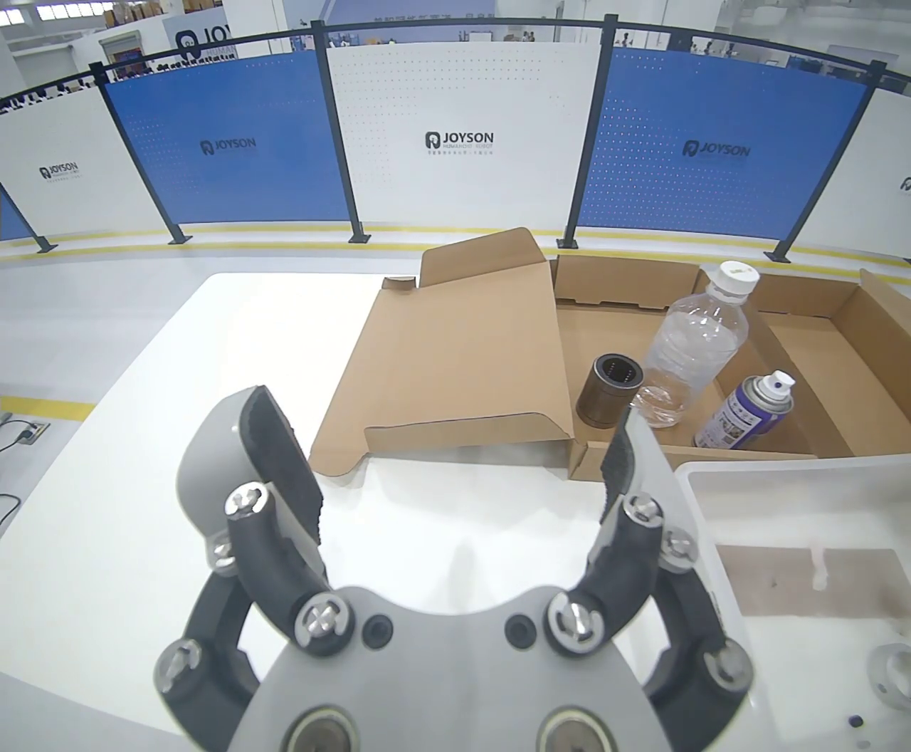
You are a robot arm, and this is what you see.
Report the longest visible dimension of the dark metal sleeve. Answer in centimetres. Return JSON. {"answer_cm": 8}
Let me know the depth of the dark metal sleeve. Answer in centimetres. Return JSON. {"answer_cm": 34}
Say the depth of the small spray can. Answer in centimetres. Return JSON. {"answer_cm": 29}
